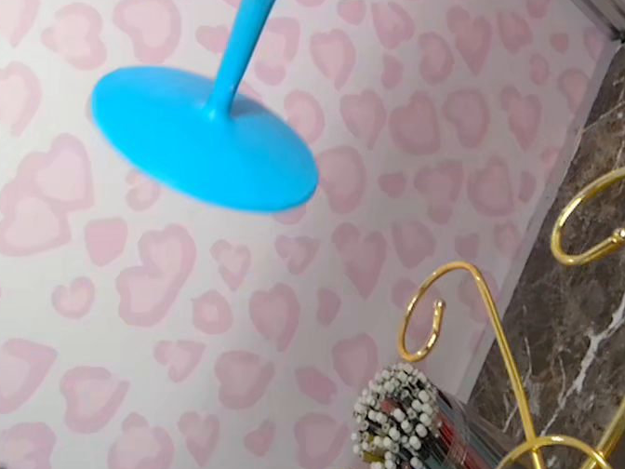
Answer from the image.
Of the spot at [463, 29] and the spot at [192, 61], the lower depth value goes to the spot at [192, 61].
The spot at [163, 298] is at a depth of 63.2 cm.
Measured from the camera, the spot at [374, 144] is 73.4 cm away.
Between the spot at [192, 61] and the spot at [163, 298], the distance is 23.1 cm.
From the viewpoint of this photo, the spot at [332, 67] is 70.7 cm away.
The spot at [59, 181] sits 58.4 cm from the camera.
